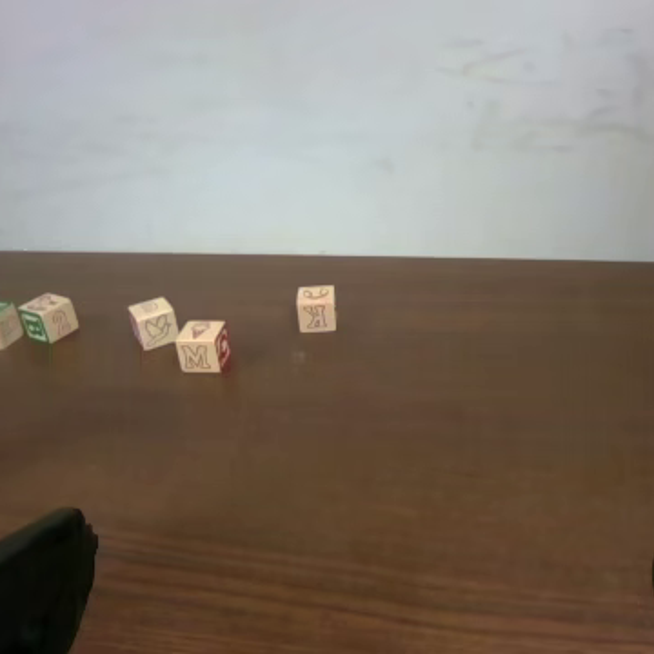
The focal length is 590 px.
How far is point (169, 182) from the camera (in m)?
0.626
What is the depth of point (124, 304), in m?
0.557
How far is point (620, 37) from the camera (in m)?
0.502
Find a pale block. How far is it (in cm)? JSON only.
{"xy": [151, 315], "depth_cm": 47.5}
